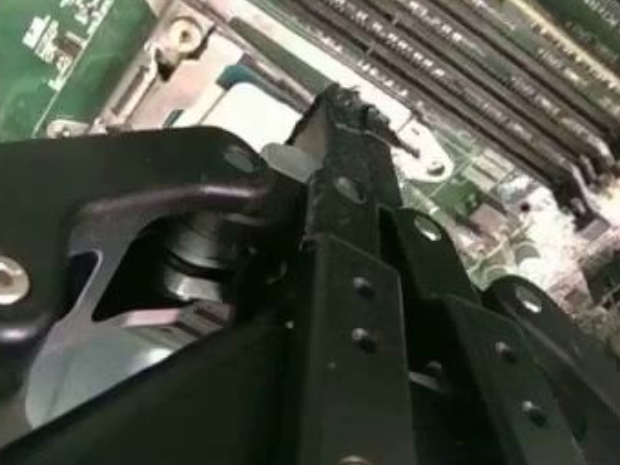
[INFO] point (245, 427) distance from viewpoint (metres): 0.073
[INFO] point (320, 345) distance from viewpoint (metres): 0.079
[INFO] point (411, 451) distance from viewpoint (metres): 0.072
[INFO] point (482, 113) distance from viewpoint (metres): 0.198
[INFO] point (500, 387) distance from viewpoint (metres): 0.086
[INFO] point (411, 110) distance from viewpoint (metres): 0.200
